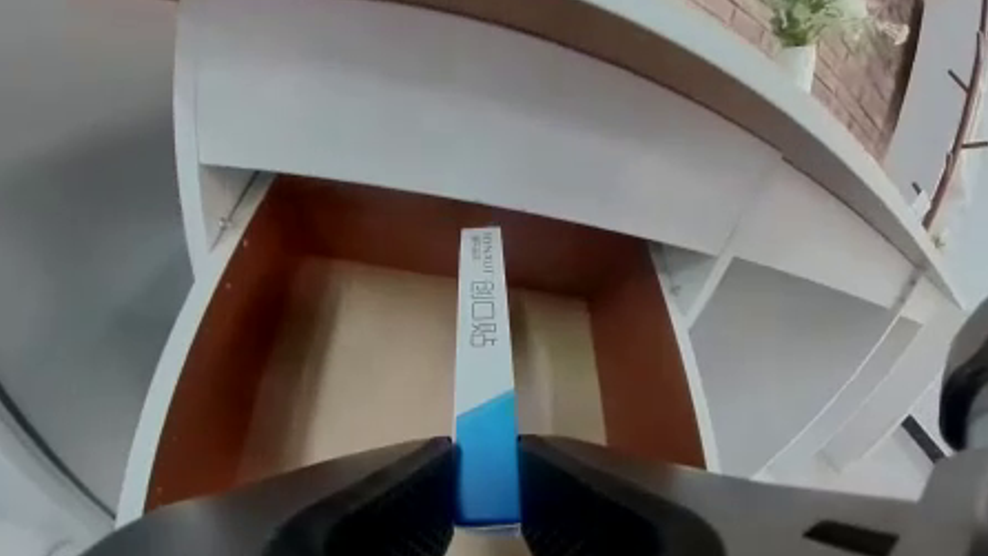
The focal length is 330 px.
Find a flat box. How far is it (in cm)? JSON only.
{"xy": [486, 375], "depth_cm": 11.9}
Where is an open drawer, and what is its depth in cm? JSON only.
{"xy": [207, 375], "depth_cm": 14.0}
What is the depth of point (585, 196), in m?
0.161
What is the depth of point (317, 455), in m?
0.186
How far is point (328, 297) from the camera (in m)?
0.246
